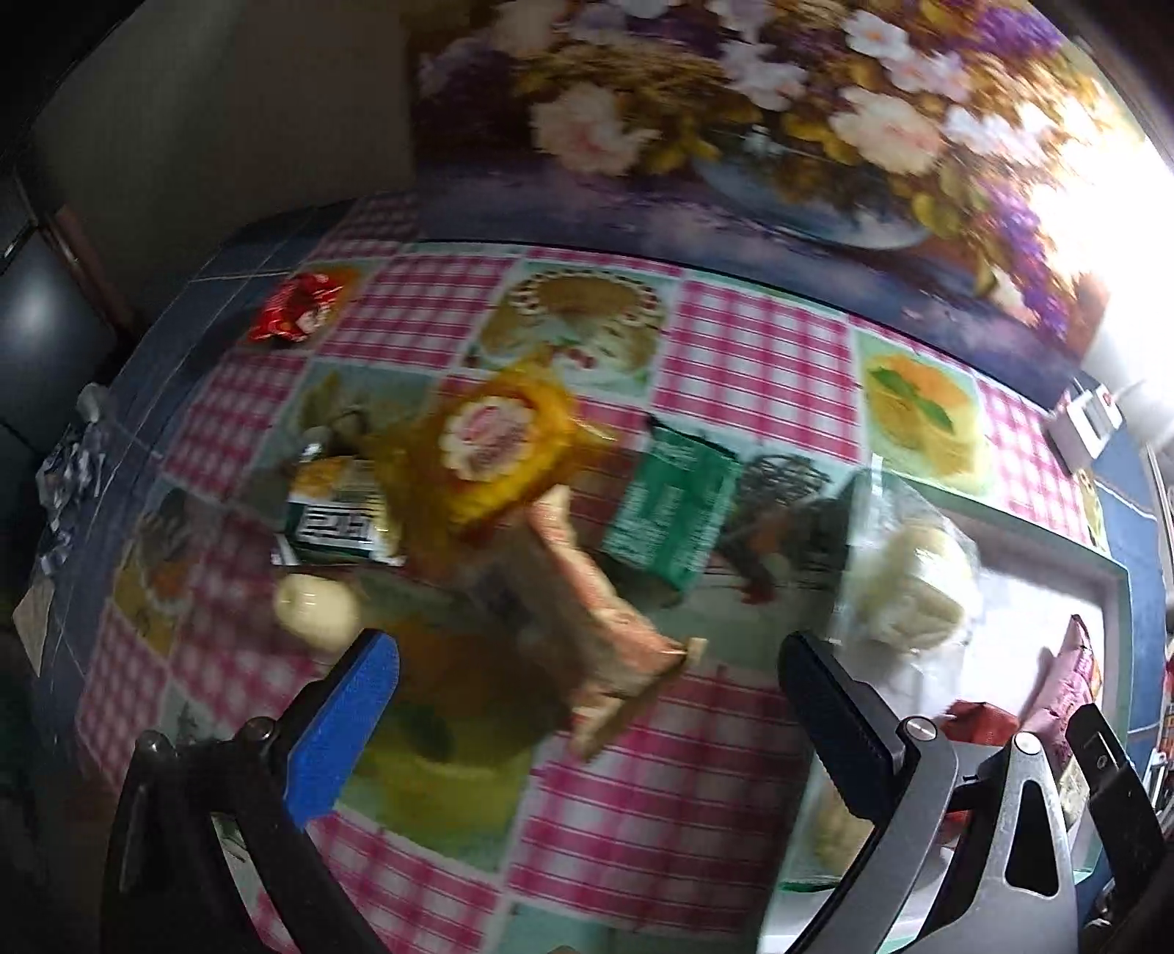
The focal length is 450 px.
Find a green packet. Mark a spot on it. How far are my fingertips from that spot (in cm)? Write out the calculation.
Where the fingertips would meet: at (584, 621), depth ≈ 13.1 cm
Green packet: at (670, 518), depth ≈ 18.4 cm
Forward = object depth - fingertip depth = 18.4 - 13.1 = 5.3 cm
Right of the fingertips ≈ 3.5 cm
Down from the fingertips ≈ -2.9 cm
Distance = √(forward² + right² + down²) = √(5.3² + 3.5² + (-2.9)²) = 7.0 cm
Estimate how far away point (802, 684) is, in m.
0.091
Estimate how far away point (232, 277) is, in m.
0.366
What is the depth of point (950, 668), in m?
0.162
